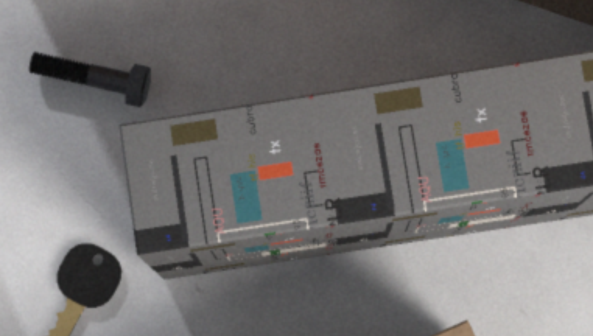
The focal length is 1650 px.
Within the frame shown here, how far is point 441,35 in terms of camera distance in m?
0.57

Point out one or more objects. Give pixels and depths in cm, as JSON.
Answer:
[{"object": "box", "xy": [447, 154], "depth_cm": 47.8}, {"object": "bolt", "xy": [95, 77], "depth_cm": 55.9}, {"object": "key", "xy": [83, 288], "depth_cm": 55.5}]

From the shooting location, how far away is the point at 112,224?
1.840ft

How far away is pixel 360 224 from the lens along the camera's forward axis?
0.48m

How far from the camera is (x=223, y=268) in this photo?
1.801ft

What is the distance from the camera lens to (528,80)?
48.1 cm

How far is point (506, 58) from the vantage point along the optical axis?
1.861 feet

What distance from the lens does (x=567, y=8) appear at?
0.56m

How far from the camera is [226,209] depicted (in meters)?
0.48
